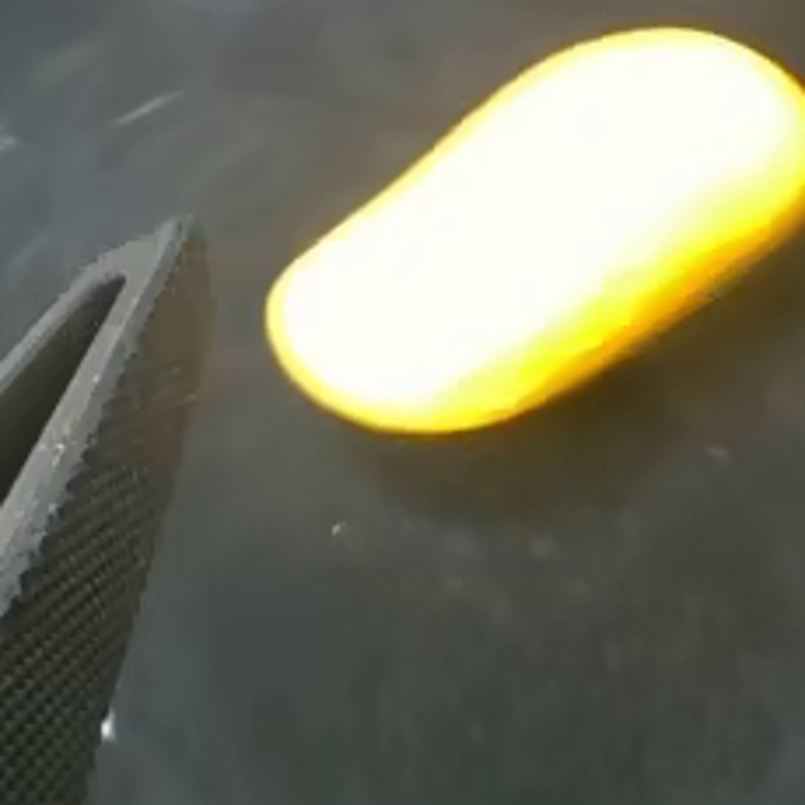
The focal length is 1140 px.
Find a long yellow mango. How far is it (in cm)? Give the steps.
Pixel: (554, 225)
Edge pixels: (330, 409), (774, 61)
Size in the image = sqrt((774 - 330)^2 + (409 - 61)^2) = 564 px
Physical size ≈ 11.7 cm
Distance = focal length * physical size / size in the image = 1140 * 11.7 / 564 = 23.6 cm
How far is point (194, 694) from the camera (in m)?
0.259
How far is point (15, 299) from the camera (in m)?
0.287
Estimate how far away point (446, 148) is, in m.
0.248
